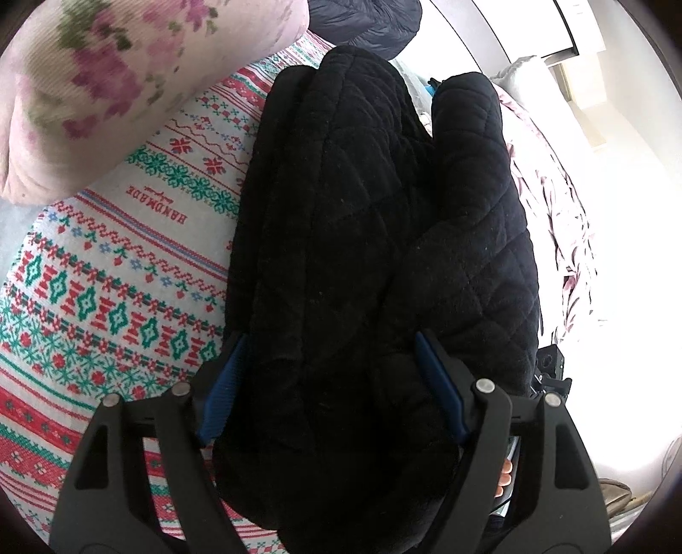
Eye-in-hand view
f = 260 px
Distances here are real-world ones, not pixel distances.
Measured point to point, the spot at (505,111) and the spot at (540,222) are 27.5 centimeters apart.
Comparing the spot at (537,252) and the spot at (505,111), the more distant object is the spot at (537,252).
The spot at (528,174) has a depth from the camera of 42.2 centimeters.
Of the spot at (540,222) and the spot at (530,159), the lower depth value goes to the spot at (530,159).
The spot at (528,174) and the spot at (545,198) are 8.0 centimeters apart.
